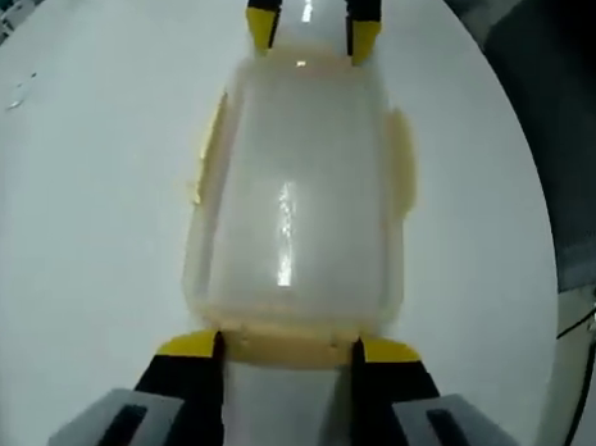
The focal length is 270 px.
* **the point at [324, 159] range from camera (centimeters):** 15.2
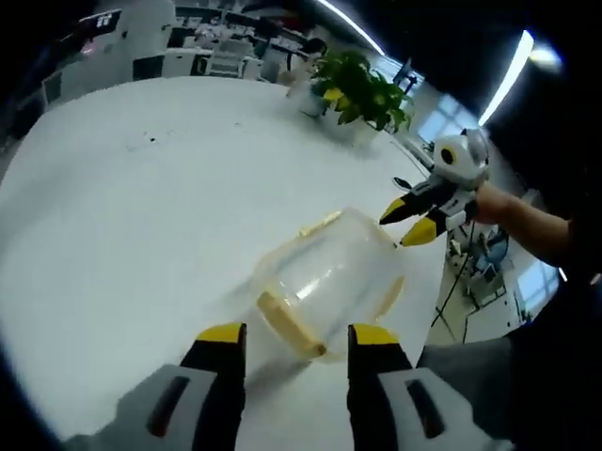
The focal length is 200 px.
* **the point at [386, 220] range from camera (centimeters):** 26.0
